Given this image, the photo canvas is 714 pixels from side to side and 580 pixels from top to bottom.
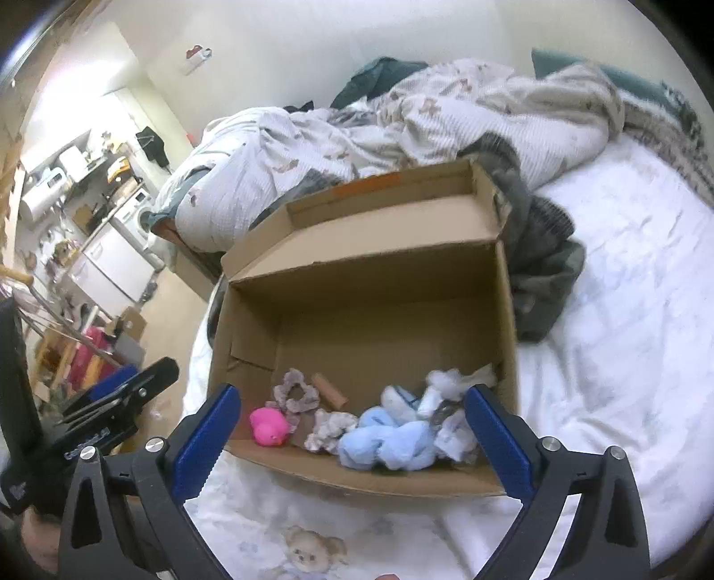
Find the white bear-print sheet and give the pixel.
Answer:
[625, 312]

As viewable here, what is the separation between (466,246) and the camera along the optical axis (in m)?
0.19

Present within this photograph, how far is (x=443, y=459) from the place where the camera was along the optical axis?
0.21m

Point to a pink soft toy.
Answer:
(269, 426)

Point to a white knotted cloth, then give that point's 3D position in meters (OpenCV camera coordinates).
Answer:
(451, 382), at (0.087, 0.066, 0.232)

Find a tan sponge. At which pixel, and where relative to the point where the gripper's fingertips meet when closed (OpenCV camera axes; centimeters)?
[329,391], offset (-3.0, 5.6, 17.1)

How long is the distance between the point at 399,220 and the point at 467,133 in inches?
9.52

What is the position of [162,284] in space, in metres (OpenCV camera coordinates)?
(-1.811, -0.233, 2.114)

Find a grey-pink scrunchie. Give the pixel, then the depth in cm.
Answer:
(297,395), 32.0 cm

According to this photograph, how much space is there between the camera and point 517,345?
10.48 inches

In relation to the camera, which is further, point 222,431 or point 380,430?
point 380,430

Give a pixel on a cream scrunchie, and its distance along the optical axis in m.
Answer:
[330, 431], 0.257 m

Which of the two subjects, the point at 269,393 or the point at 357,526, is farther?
the point at 269,393

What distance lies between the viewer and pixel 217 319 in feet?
1.26

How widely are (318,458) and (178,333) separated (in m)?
1.65

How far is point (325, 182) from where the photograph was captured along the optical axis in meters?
0.43

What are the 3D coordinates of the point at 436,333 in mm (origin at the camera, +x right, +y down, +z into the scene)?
(87, 26, 282)

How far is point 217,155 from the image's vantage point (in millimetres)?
664

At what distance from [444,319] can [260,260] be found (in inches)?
9.10

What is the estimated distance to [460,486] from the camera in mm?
152

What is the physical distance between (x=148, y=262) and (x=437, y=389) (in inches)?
119.82

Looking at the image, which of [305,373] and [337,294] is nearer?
[337,294]

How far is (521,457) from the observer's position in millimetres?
63
